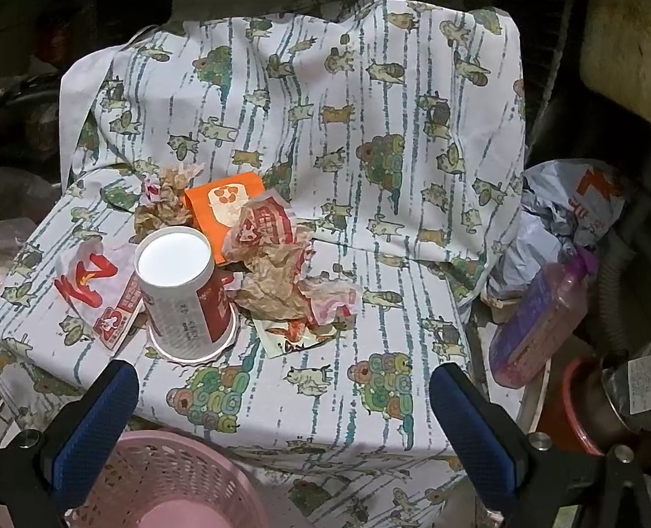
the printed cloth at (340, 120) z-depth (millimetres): 412
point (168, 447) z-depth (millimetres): 336
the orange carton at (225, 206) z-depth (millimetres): 382
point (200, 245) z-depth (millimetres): 257
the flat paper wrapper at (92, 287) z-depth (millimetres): 291
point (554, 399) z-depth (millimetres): 401
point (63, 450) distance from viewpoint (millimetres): 55
